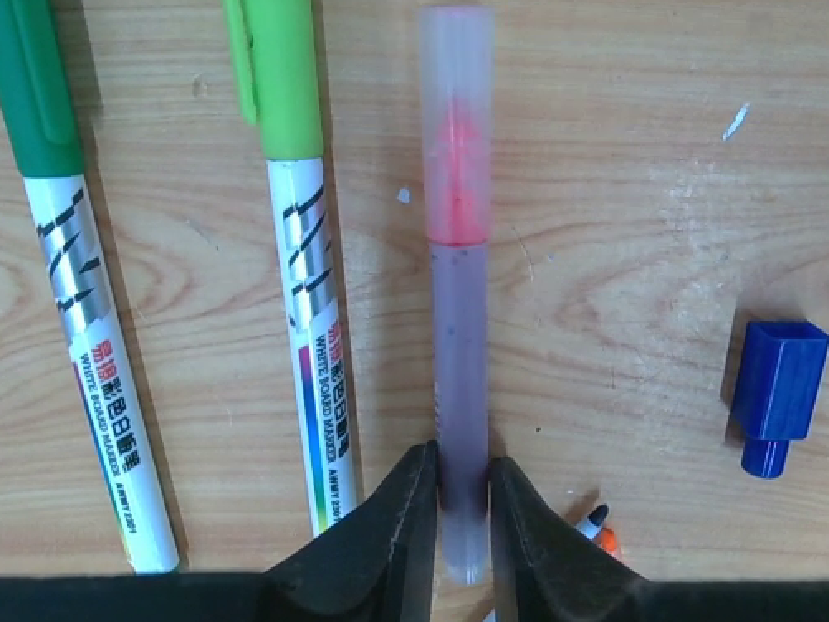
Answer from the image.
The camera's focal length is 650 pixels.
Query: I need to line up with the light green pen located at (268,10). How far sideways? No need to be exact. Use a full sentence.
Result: The lateral offset of the light green pen located at (268,10) from the gripper fingertips is 3 cm left.
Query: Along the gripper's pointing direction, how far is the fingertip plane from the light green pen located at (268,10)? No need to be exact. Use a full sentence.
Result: In the pointing direction, the distance still to close between the jaws and the light green pen located at (268,10) is 3 cm.
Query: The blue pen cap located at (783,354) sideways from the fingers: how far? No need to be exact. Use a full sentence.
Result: Compared with the fingertips, the blue pen cap located at (783,354) sits off to the side by 6 cm right.
